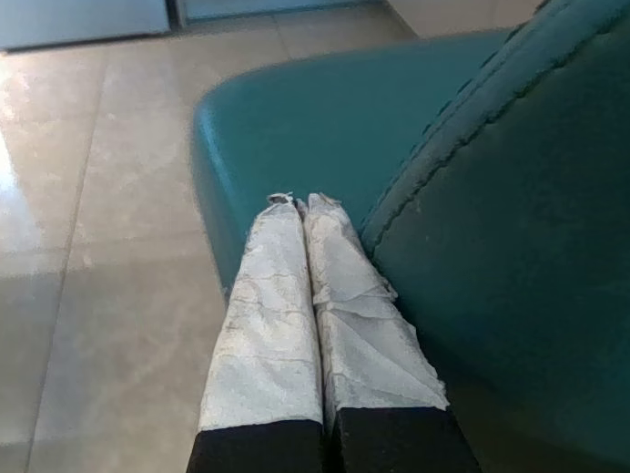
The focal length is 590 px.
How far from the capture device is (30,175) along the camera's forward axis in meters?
1.453

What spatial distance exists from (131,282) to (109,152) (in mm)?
515

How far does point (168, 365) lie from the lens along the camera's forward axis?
1.015m

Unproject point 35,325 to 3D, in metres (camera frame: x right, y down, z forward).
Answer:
(-0.533, 0.170, 1.074)

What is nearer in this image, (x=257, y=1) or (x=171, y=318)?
(x=171, y=318)

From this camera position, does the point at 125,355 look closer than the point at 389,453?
No

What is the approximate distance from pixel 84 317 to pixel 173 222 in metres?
0.316

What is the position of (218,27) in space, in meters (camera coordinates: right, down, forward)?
(-0.358, -0.763, 2.159)

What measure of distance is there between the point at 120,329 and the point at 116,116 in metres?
0.834

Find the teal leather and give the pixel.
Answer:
(578, 236)

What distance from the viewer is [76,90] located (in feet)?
5.962

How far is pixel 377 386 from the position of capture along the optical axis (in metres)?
0.086

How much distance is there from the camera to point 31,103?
175.5 centimetres

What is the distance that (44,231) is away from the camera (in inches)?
50.70

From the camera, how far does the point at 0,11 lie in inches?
76.33

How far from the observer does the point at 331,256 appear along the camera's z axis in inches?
4.44

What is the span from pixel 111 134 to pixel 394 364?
65.29 inches

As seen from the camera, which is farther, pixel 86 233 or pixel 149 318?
pixel 86 233
